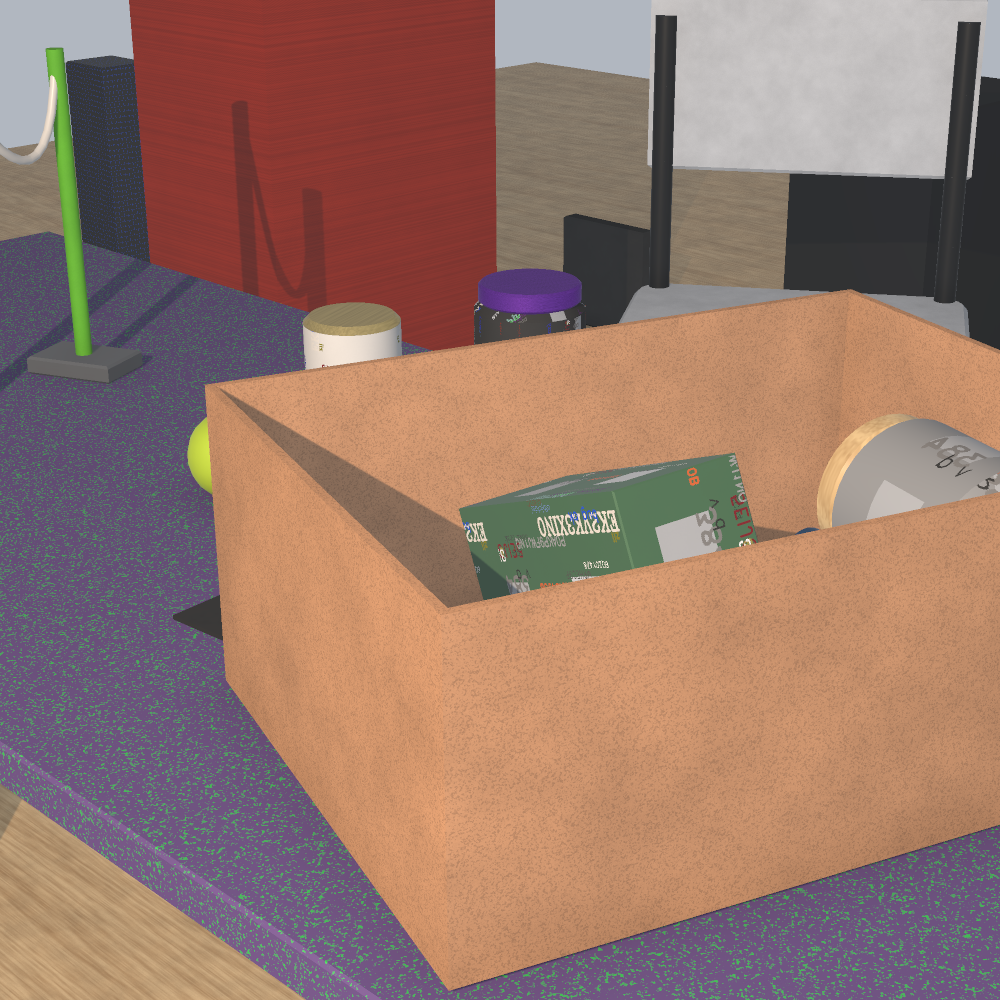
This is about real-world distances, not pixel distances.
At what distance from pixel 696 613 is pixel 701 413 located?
0.35 m

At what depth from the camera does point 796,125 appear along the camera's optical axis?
2349mm

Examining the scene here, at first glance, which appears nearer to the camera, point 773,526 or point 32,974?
point 773,526

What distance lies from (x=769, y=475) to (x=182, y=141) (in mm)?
1368

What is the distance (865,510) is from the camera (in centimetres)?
86.8

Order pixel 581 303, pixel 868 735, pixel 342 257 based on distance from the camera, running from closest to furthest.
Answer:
1. pixel 868 735
2. pixel 581 303
3. pixel 342 257

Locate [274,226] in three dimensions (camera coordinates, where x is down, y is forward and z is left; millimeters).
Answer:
(-330, 2180, 272)

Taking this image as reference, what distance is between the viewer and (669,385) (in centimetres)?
104.4

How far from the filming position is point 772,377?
1.07 metres

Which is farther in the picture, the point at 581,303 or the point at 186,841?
the point at 581,303

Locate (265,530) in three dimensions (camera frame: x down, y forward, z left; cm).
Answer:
(1.5, 86.8, 11.3)

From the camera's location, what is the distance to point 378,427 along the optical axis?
97.1 centimetres

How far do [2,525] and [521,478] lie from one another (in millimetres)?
386

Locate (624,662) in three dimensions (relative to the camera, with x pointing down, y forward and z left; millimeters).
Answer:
(65, 719, -49)

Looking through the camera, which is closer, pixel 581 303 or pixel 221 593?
pixel 221 593

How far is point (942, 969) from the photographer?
2.471 feet

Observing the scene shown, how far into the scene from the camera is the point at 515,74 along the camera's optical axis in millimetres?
6980

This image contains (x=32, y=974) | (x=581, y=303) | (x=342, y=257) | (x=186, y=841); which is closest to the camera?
(x=186, y=841)

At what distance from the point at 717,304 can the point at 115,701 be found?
1.54 meters

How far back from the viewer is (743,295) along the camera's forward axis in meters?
2.42

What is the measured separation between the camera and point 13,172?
537.0 centimetres

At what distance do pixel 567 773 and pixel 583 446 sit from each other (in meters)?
0.34

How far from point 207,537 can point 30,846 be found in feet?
3.24
